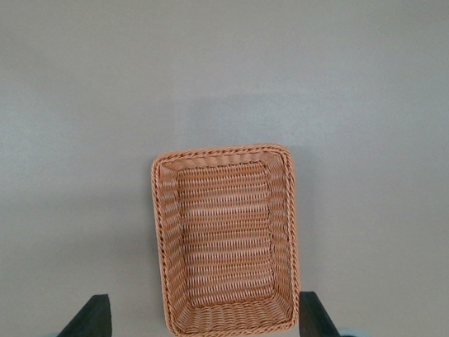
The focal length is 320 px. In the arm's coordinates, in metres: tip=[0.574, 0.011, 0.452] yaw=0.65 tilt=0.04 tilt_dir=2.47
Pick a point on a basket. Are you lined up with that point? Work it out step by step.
Basket: at (223, 201)
Going straight down, the gripper lands at: (220, 195)
Error right in the picture ≈ 0.004 m
Error up in the picture ≈ -0.011 m
Picture right, in the arm's axes = (cos(yaw), sin(yaw)) = (cos(0.65), sin(0.65)) = (0.796, 0.605)
Picture up, in the arm's axes = (-sin(yaw), cos(yaw)) = (-0.605, 0.796)
Move = error right × picture right + error up × picture up = 0.004 × (0.796, 0.605) + (-0.011) × (-0.605, 0.796) = (0.010, -0.006) m
Goal = tip + move = (0.574, 0.011) + (0.010, -0.006) = (0.584, 0.005) m
Length of the move = √(0.010² + (-0.006)²) = 0.012 m
Lined up (within 0.02 m)? 0.012 < 0.02, so yes
